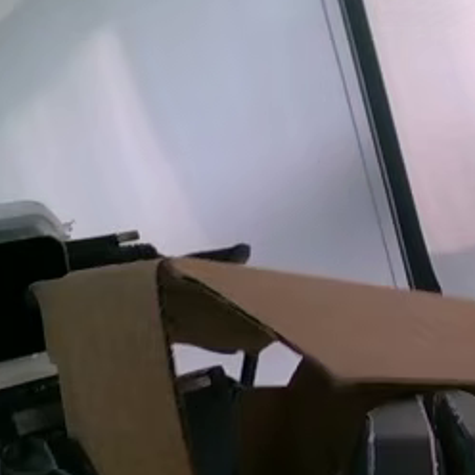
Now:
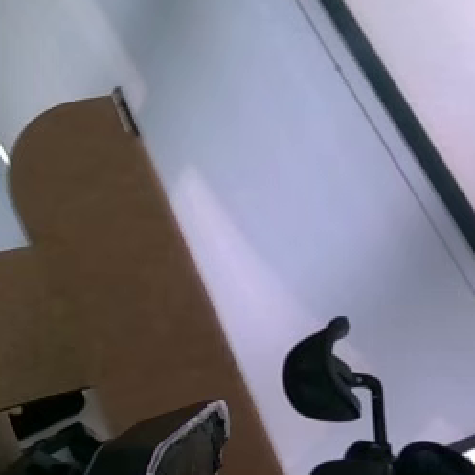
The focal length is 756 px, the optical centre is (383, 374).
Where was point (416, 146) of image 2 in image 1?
[371, 92]
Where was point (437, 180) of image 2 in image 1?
[382, 135]
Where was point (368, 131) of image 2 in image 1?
[325, 58]
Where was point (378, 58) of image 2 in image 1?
out of view
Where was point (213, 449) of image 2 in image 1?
on the gripper
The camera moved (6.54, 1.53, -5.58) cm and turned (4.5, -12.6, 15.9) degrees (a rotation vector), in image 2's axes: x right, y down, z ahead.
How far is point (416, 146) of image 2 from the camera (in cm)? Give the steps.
Same point in image 1: (371, 92)
Lens distortion: small
With the camera's turn undone = (371, 92) rotated by (-4.5, 12.6, -15.9) degrees = (467, 146)
Parallax in x = 467 - 416 = 51 px
Pixels from centre = 467 - 383 = 84 px
Depth = (focal length · move right - pixels from centre · move ahead) / parallax = (756 · 6.54 - 84 · (-5.58)) / 51 = (4944.24 - (-468.72)) / 51 = 5412.96 / 51 = 106.1 cm
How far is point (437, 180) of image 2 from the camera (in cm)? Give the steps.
Same point in image 1: (382, 135)
Lens distortion: small
With the camera's turn undone = (382, 135) rotated by (-4.5, 12.6, -15.9) degrees = (489, 182)
Parallax in x = 489 - 437 = 52 px
Pixels from centre = 489 - 383 = 106 px
Depth = (focal length · move right - pixels from centre · move ahead) / parallax = (756 · 6.54 - 106 · (-5.58)) / 52 = (4944.24 - (-591.48)) / 52 = 5535.72 / 52 = 106.5 cm
